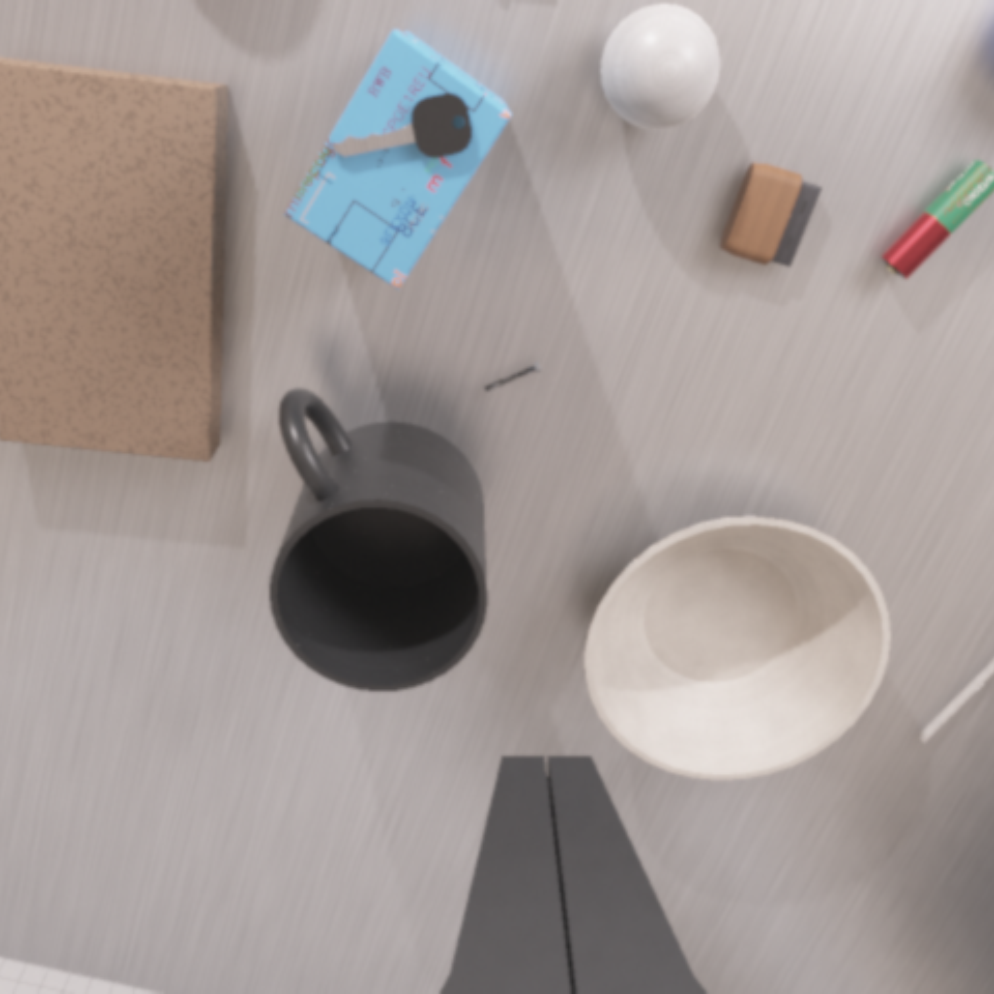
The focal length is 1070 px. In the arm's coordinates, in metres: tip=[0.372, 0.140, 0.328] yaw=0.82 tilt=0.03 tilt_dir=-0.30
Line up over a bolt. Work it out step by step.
Bolt: at (512, 377)
Going straight down, the gripper lands at: (494, 297)
Error right in the image ~ 0.008 m
Error up in the image ~ -0.034 m
Image right, in the arm's axes = (cos(yaw), sin(yaw)) = (cos(0.82), sin(0.82)) = (0.682, 0.731)
Image up, in the arm's axes = (-sin(yaw), cos(yaw)) = (-0.731, 0.682)
Move = error right * image right + error up * image up = 0.008 * (0.682, 0.731) + (-0.034) * (-0.731, 0.682) = (0.030, -0.017) m
Target = tip + move = (0.372, 0.140) + (0.030, -0.017) = (0.402, 0.123) m
Distance to move = sqrt(0.030**2 + (-0.017)**2) = 0.034 m
Lined up already (within 0.02 m)? 0.034 >= 0.02, so no
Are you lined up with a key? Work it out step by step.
Key: at (421, 129)
Going straight down, the gripper lands at: (494, 297)
Error right in the image ~ -0.025 m
Error up in the image ~ 0.074 m
Image right, in the arm's axes = (cos(yaw), sin(yaw)) = (cos(0.82), sin(0.82)) = (0.682, 0.731)
Image up, in the arm's axes = (-sin(yaw), cos(yaw)) = (-0.731, 0.682)
Move = error right * image right + error up * image up = -0.025 * (0.682, 0.731) + 0.074 * (-0.731, 0.682) = (-0.071, 0.032) m
Target = tip + move = (0.372, 0.140) + (-0.071, 0.032) = (0.301, 0.172) m
Distance to move = sqrt((-0.071)**2 + 0.032**2) = 0.078 m
Lined up (within 0.02 m)? 0.078 >= 0.02, so no
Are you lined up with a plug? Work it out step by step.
Plug: at (769, 216)
Going straight down, the gripper lands at: (494, 297)
Error right in the image ~ 0.108 m
Error up in the image ~ 0.035 m
Image right, in the arm's axes = (cos(yaw), sin(yaw)) = (cos(0.82), sin(0.82)) = (0.682, 0.731)
Image up, in the arm's axes = (-sin(yaw), cos(yaw)) = (-0.731, 0.682)
Move = error right * image right + error up * image up = 0.108 * (0.682, 0.731) + 0.035 * (-0.731, 0.682) = (0.048, 0.103) m
Target = tip + move = (0.372, 0.140) + (0.048, 0.103) = (0.420, 0.243) m
Distance to move = sqrt(0.048**2 + 0.103**2) = 0.114 m
Lined up (within 0.02 m)? 0.114 >= 0.02, so no
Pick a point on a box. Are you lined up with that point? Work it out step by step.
Box: at (394, 181)
Going straight down, the gripper lands at: (494, 297)
Error right in the image ~ -0.035 m
Error up in the image ~ 0.058 m
Image right, in the arm's axes = (cos(yaw), sin(yaw)) = (cos(0.82), sin(0.82)) = (0.682, 0.731)
Image up, in the arm's axes = (-sin(yaw), cos(yaw)) = (-0.731, 0.682)
Move = error right * image right + error up * image up = -0.035 * (0.682, 0.731) + 0.058 * (-0.731, 0.682) = (-0.066, 0.014) m
Target = tip + move = (0.372, 0.140) + (-0.066, 0.014) = (0.306, 0.154) m
Distance to move = sqrt((-0.066)**2 + 0.014**2) = 0.067 m
Lined up (within 0.02 m)? 0.067 >= 0.02, so no
